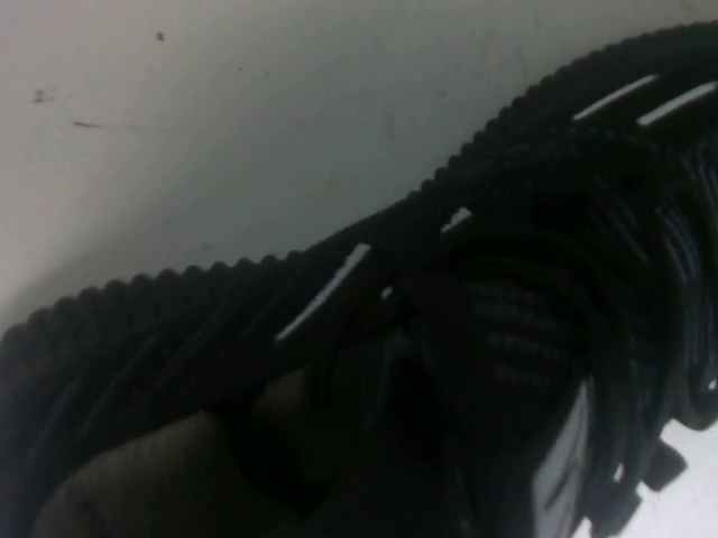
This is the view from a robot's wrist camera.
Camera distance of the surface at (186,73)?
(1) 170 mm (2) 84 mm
1
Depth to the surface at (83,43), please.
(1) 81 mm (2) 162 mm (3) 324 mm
2
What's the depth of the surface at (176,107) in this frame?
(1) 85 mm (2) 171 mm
2
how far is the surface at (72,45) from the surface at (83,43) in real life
3 mm
